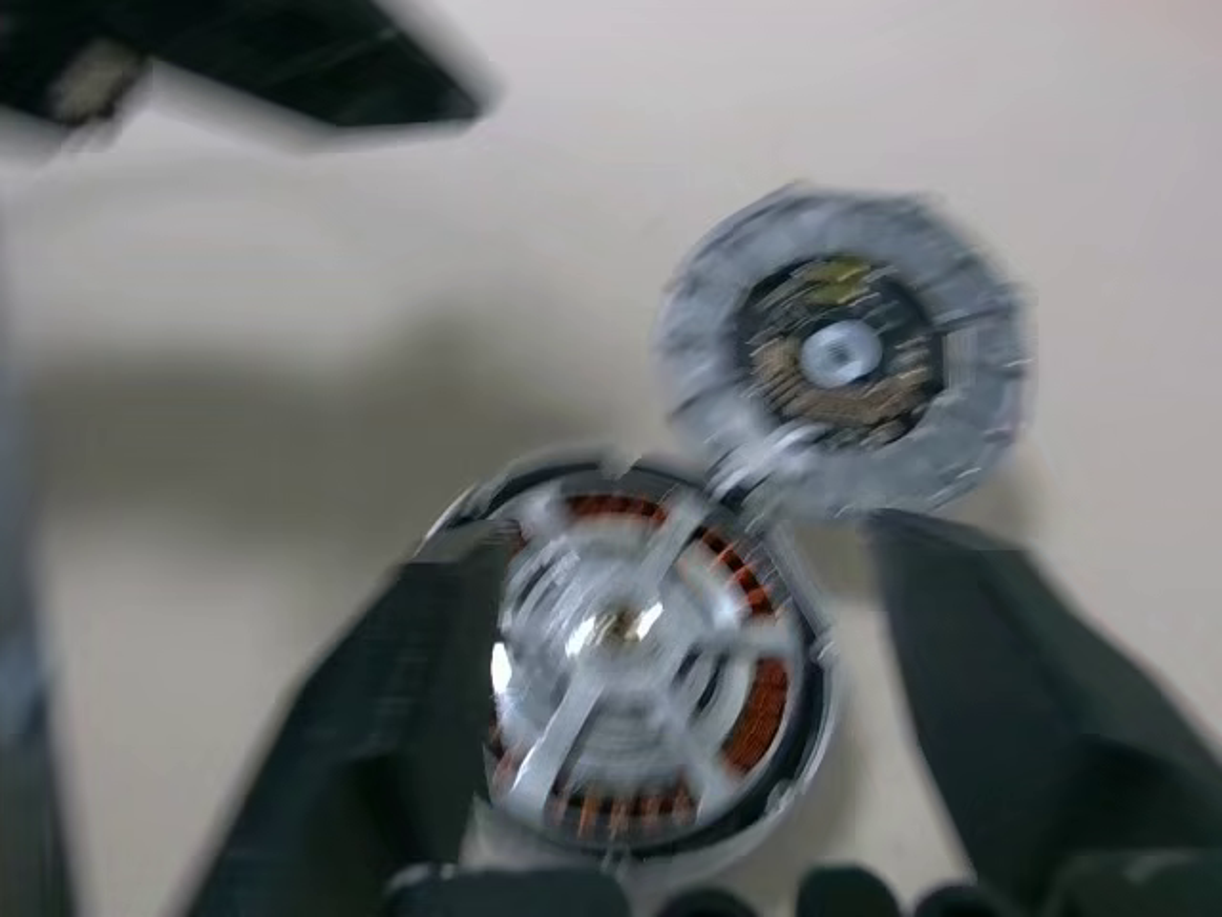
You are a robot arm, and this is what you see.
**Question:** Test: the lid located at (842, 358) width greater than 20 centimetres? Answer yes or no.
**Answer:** No

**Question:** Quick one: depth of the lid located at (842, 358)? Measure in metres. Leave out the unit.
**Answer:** 0.192

